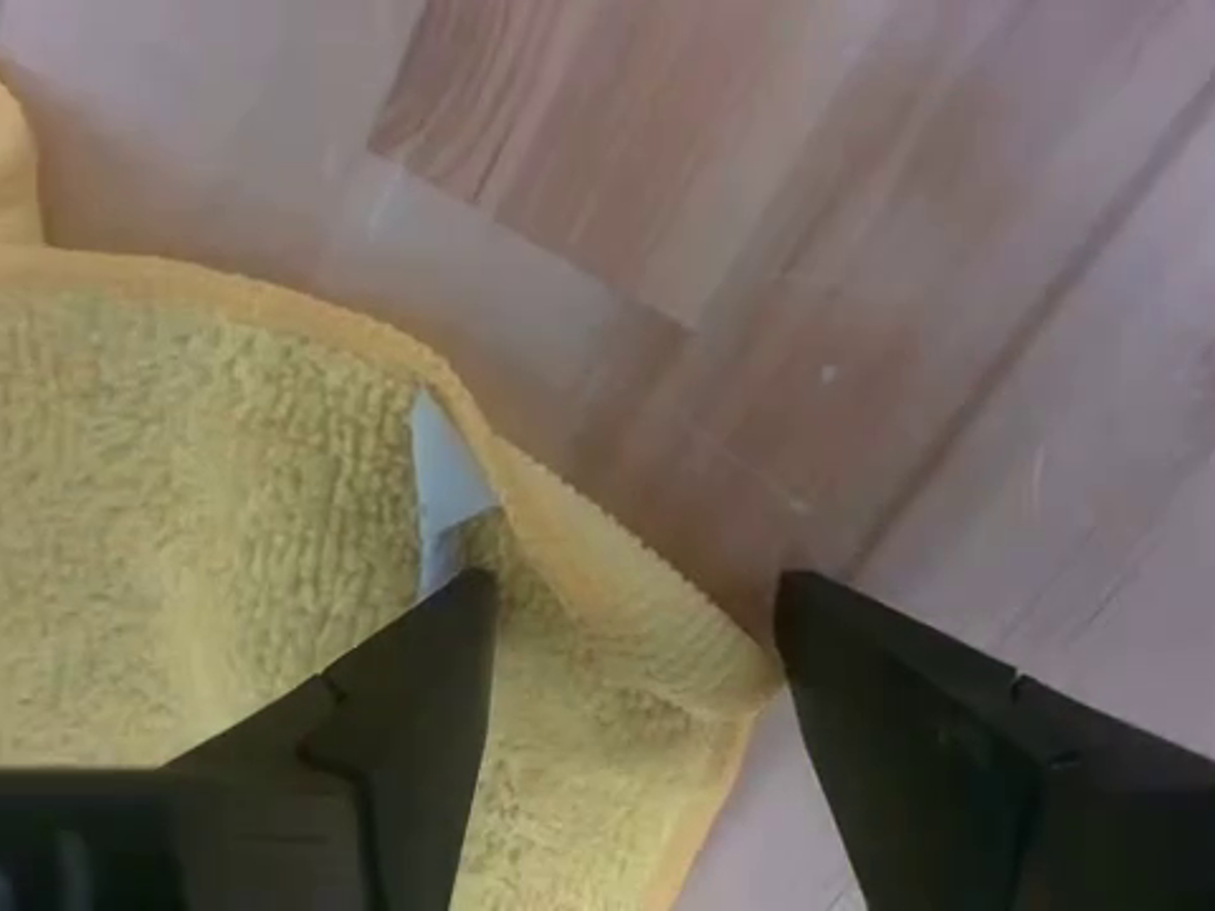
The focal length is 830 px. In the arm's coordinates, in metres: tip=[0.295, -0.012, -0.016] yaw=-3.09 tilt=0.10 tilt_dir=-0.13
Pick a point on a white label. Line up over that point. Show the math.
White label: at (444, 482)
Where the gripper would land: (641, 600)
Offset right in the image ≈ -0.023 m
Offset up in the image ≈ 0.019 m
Image right, in the arm's axes = (cos(yaw), sin(yaw)) = (cos(-3.09), sin(-3.09)) = (-0.999, -0.052)
Image up, in the arm's axes = (-sin(yaw), cos(yaw)) = (0.052, -0.999)
Move = offset right * image right + offset up * image up = -0.023 * (-0.999, -0.052) + 0.019 * (0.052, -0.999) = (0.024, -0.018) m
New position = tip + move = (0.295, -0.012) + (0.024, -0.018) = (0.319, -0.030) m
Length of the move = sqrt(0.024^2 + (-0.018)^2) = 0.030 m
Lined up to begin with (within 0.02 m)? 0.030 >= 0.02, so no
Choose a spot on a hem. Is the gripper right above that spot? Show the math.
Hem: at (699, 631)
Where the gripper would land: (641, 600)
Offset right in the image ≈ 0.008 m
Offset up in the image ≈ 0.001 m
Image right, in the arm's axes = (cos(yaw), sin(yaw)) = (cos(-3.09), sin(-3.09)) = (-0.999, -0.052)
Image up, in the arm's axes = (-sin(yaw), cos(yaw)) = (0.052, -0.999)
Move = offset right * image right + offset up * image up = 0.008 * (-0.999, -0.052) + 0.001 * (0.052, -0.999) = (-0.008, -0.001) m
New position = tip + move = (0.295, -0.012) + (-0.008, -0.001) = (0.287, -0.013) m
Length of the move = sqrt((-0.008)^2 + (-0.001)^2) = 0.008 m
Lined up (within 0.02 m)? 0.008 < 0.02, so yes
